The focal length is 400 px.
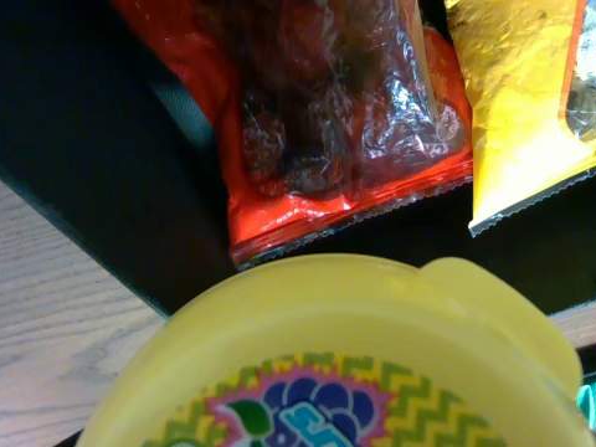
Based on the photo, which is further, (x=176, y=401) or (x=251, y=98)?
(x=251, y=98)

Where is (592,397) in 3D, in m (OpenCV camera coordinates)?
(0.259, 0.154, 0.327)

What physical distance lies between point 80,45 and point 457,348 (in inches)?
4.17

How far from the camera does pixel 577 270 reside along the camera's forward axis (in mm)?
121

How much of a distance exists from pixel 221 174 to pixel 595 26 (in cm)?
11.7

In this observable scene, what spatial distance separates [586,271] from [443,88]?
2.97 inches

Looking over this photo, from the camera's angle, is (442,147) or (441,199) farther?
(441,199)

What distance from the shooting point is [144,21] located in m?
0.103

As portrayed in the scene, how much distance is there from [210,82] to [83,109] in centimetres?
3.7

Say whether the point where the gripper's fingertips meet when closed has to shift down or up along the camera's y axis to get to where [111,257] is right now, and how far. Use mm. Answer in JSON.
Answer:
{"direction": "up", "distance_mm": 27}

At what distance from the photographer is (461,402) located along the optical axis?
6.2 centimetres

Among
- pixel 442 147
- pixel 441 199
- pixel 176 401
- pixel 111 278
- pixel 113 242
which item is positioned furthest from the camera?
pixel 111 278

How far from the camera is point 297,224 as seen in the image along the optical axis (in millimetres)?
140

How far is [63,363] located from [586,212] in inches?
10.76

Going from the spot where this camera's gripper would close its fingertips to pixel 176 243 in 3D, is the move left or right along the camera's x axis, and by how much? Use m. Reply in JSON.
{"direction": "left", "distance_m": 0.041}

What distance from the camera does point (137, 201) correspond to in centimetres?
10.1

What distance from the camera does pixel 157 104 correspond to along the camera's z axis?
12.9 cm

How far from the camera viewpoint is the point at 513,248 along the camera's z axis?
0.131 metres

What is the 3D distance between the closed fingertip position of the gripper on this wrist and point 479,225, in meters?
0.062

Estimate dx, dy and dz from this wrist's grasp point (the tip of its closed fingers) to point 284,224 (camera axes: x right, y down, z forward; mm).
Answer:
(-12, -34, 45)

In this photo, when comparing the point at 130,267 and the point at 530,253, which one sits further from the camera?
the point at 530,253

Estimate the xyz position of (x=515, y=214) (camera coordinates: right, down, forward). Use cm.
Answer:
(7.8, -0.3, 13.7)

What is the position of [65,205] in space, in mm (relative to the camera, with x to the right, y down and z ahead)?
(-42, -3, 78)

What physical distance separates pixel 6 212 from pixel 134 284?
11.5 centimetres

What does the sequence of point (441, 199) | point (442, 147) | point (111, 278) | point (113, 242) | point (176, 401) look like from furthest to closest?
1. point (111, 278)
2. point (441, 199)
3. point (442, 147)
4. point (113, 242)
5. point (176, 401)

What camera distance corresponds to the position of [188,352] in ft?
0.229

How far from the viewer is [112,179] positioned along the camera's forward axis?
0.095m
